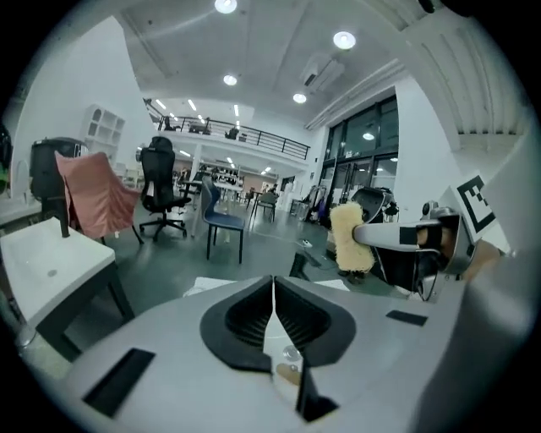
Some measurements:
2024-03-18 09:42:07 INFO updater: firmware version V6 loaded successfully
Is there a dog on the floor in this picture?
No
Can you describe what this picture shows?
A fisheye view from a gripper shows a large white room with a dark green floor, several chairs, a white table on the left, a fuzzy yellow object on the right, and a railed upper level at the back.
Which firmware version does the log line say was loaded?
The log line says firmware version V6 was loaded.
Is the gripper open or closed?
Closed, or very nearly
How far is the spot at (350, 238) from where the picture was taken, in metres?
0.16
